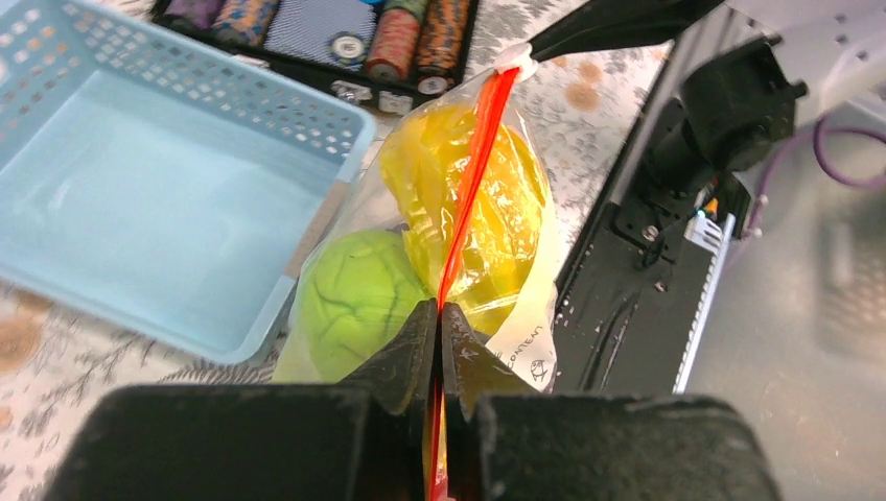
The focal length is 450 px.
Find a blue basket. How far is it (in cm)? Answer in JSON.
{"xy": [180, 156], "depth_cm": 40.0}
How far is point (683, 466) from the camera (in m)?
0.031
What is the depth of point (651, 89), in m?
0.531
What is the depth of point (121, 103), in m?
0.408
